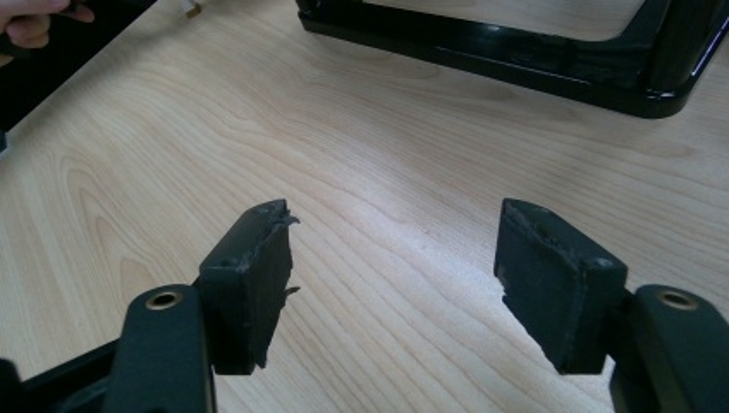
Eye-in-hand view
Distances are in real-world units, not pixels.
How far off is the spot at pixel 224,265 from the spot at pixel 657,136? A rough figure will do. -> 19 centimetres.
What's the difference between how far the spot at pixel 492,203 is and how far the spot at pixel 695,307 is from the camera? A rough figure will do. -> 12 centimetres.
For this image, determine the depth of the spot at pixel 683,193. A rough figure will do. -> 15 centimetres.
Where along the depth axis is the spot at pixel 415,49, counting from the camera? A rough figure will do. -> 24 centimetres.
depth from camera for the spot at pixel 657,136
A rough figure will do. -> 17 centimetres.
